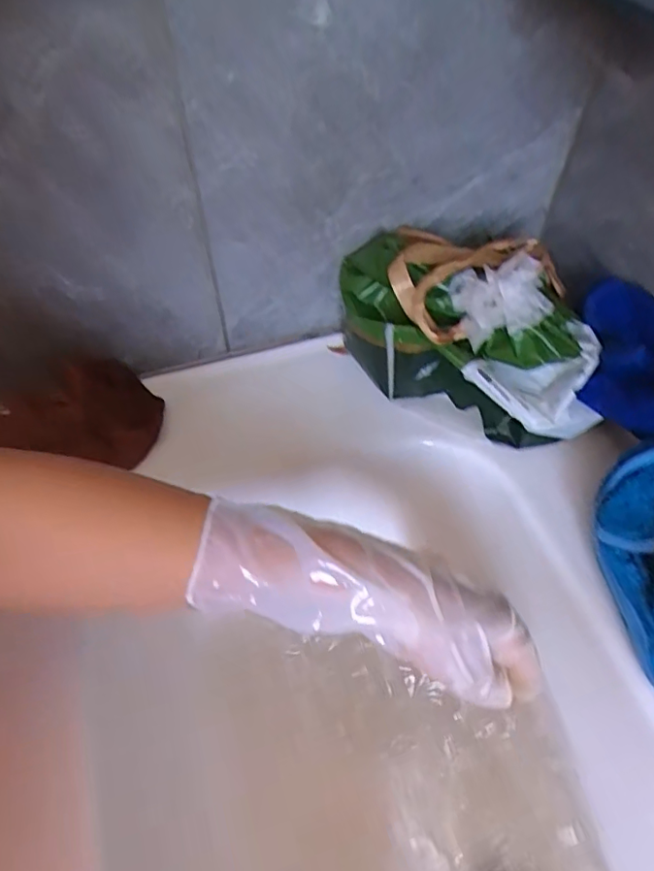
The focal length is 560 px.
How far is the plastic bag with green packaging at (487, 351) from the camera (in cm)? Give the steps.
Edge pixels: (343, 338), (597, 338)
True span ~ 18.2 cm
Span in the image = 597 - 343 = 254 px
Distance from the camera = focal length * true span / span in the image = 560 * 18.2 / 254 = 40.1 cm
